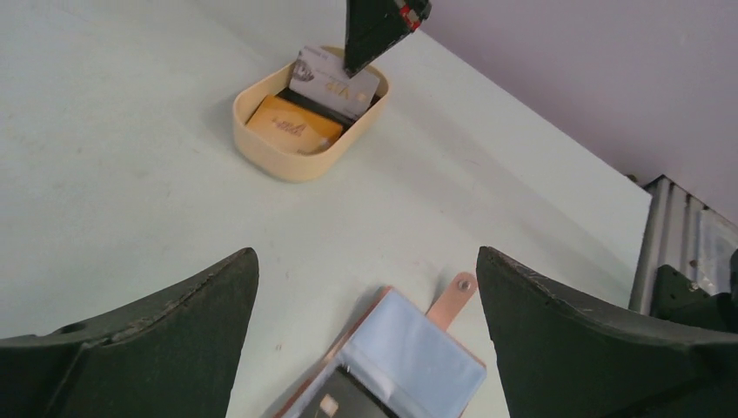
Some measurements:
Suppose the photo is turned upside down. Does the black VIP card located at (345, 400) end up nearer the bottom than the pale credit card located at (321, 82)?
no
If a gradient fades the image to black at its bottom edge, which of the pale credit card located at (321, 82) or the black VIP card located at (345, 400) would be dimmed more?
the black VIP card
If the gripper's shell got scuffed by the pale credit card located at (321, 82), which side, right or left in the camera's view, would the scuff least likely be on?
right
